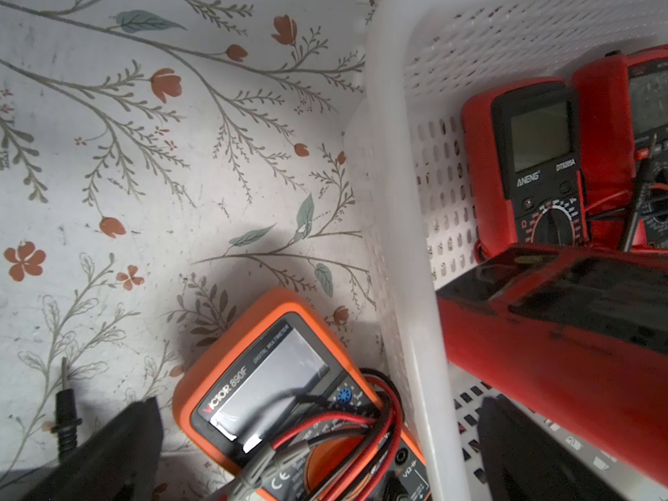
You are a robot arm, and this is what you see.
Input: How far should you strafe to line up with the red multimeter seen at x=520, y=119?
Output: Right by 0.134 m
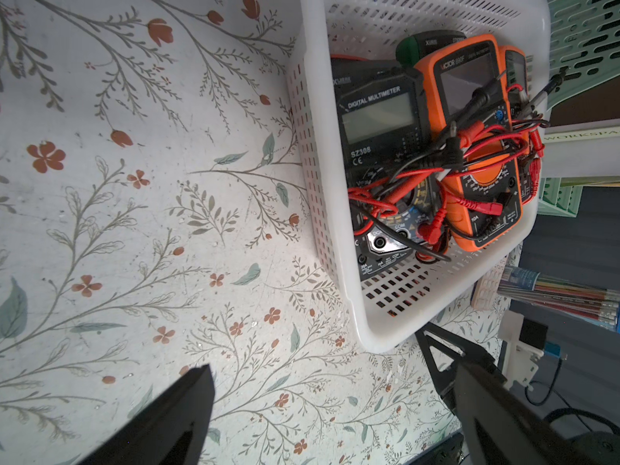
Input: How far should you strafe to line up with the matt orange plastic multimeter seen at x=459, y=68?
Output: Right by 0.109 m
